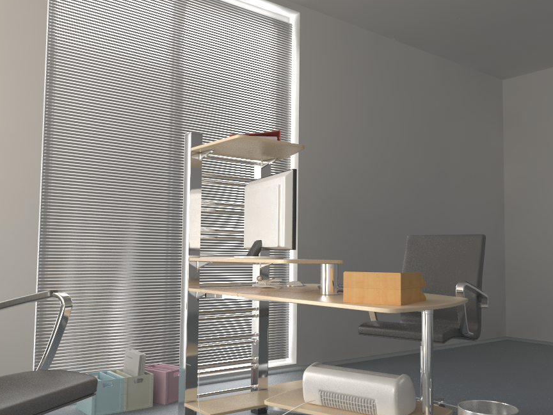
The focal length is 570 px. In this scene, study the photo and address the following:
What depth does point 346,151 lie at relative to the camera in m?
4.99

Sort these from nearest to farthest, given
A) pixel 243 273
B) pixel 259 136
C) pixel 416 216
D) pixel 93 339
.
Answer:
1. pixel 259 136
2. pixel 93 339
3. pixel 243 273
4. pixel 416 216

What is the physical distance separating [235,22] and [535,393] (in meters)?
3.45

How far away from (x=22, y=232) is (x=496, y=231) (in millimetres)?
5015

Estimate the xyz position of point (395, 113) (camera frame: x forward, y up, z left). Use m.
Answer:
(5.43, 0.90, -1.13)

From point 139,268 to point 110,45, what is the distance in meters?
1.50

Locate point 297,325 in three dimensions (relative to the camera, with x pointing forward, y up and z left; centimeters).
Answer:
(453, -95, -17)

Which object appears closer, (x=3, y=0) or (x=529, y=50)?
(x=3, y=0)

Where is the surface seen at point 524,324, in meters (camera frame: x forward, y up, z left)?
(6.23, -1.29, -2.74)

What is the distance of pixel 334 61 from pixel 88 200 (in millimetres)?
2492

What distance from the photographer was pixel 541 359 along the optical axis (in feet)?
16.7

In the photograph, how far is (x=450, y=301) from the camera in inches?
87.5

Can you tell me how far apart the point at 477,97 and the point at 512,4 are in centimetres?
170

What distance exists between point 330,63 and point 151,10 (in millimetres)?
1646

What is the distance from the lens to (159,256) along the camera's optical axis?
391cm

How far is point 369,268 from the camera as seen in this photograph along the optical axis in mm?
5086

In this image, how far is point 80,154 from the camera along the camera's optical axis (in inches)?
143

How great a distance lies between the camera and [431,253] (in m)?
3.44

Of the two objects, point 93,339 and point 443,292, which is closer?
point 443,292

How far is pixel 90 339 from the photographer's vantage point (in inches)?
141

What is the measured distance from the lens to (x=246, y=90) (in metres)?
4.45

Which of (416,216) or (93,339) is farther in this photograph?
(416,216)

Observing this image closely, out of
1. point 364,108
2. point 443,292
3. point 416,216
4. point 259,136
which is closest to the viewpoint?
point 259,136
